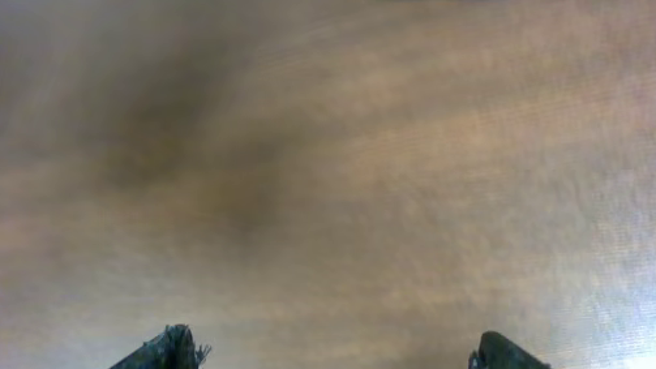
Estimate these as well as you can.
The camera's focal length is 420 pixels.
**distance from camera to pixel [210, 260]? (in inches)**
Its depth is about 12.7 in.

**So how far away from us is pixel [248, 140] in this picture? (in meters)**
0.329 m or so.

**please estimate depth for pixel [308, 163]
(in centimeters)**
It's about 30.9 cm away.

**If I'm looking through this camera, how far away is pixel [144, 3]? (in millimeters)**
Somewhere near 392 mm.

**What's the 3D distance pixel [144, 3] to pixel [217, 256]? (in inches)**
About 9.7 in, straight-line.

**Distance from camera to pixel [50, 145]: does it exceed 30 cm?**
Yes.

